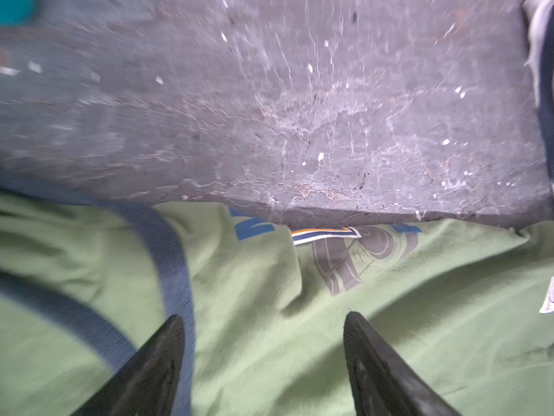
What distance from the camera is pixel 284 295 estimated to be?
0.548 feet

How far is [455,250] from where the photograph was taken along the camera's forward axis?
0.231 m

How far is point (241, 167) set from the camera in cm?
17.6

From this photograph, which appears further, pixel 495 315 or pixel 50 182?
pixel 495 315

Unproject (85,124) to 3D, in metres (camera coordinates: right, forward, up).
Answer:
(-0.128, 0.146, 0.052)

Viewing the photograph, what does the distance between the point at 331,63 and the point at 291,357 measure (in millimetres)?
224

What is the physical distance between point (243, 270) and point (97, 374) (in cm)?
10.9

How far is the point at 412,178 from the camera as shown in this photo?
0.223 meters

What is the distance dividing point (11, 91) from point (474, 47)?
1.320 feet

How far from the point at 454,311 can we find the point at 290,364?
153mm

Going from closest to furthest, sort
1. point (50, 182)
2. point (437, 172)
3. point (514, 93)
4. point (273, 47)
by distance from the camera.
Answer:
point (50, 182)
point (273, 47)
point (437, 172)
point (514, 93)

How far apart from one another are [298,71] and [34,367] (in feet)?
0.861

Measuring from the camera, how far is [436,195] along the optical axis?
0.758ft

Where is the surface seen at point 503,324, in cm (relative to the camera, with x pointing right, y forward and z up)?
(22.7, 24.9, -10.9)

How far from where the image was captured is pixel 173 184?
16.2 centimetres

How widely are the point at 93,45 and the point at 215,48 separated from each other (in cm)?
8.2

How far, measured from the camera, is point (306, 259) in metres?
0.184

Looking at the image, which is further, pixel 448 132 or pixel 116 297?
pixel 448 132

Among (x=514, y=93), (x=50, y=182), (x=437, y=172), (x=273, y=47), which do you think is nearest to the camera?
(x=50, y=182)

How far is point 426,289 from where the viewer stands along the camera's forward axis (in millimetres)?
217

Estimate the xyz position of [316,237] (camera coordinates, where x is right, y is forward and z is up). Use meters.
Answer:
(0.031, 0.185, -0.021)

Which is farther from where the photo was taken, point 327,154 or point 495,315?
point 495,315

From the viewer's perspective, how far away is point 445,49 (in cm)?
23.9
